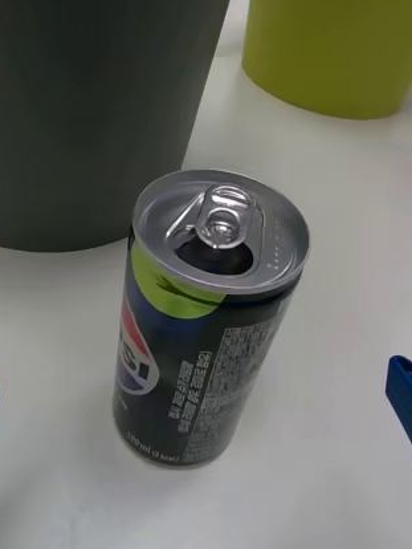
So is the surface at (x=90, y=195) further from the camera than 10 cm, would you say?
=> yes
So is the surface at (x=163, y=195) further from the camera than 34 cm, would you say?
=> no
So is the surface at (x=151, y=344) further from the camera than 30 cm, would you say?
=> no
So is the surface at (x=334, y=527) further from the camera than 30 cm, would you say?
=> no
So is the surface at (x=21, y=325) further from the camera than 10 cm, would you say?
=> yes
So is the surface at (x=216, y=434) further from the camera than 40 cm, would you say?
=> no
